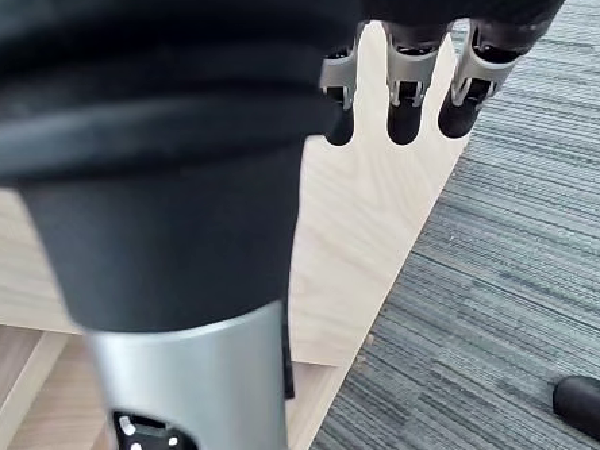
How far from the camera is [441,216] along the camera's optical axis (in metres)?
0.666

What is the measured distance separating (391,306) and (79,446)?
574 millimetres

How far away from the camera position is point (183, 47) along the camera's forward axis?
0.050m

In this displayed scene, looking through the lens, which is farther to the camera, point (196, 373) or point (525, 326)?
point (525, 326)

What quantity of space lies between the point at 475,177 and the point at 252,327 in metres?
0.673

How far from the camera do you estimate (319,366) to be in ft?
1.989

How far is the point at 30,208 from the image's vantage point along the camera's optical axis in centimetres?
6.1

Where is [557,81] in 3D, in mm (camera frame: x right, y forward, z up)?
(430, 645, 240)

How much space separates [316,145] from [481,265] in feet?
1.236

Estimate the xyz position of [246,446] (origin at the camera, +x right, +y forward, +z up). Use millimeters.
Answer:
(-9, 68, -37)

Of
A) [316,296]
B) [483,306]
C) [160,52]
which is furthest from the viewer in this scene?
[483,306]

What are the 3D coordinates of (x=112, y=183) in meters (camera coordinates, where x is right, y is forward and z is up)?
(-0.024, 0.055, 0.005)

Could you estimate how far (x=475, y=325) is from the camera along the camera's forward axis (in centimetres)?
58.0

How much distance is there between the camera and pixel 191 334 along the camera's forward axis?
6.2cm

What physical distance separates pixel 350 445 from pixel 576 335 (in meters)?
0.364

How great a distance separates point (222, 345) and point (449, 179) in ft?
2.243

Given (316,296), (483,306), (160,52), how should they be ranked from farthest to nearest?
1. (483,306)
2. (316,296)
3. (160,52)

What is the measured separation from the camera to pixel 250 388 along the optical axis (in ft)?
0.220

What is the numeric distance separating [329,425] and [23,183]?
0.672 metres

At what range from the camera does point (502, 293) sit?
0.575 meters

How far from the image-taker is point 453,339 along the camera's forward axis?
0.589 meters

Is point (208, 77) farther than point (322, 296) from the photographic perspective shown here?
No

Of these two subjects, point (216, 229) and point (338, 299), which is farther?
point (338, 299)
